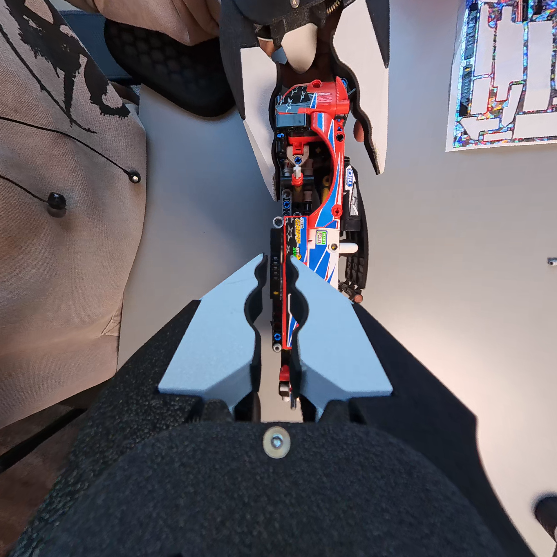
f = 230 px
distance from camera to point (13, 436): 122.3 cm.
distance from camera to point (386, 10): 14.2 cm.
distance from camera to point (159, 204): 30.1 cm.
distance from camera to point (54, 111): 20.3 cm.
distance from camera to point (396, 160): 25.9 cm.
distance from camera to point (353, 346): 7.6 cm.
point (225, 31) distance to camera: 15.5 cm.
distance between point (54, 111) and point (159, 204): 11.8 cm.
